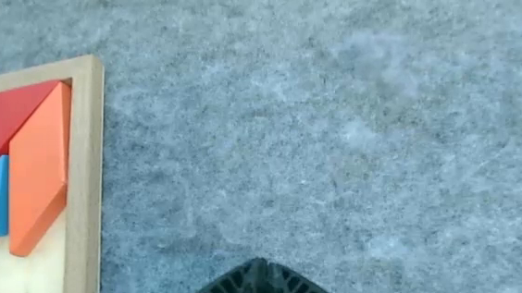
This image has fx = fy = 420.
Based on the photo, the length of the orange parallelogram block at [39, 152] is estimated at 60mm.
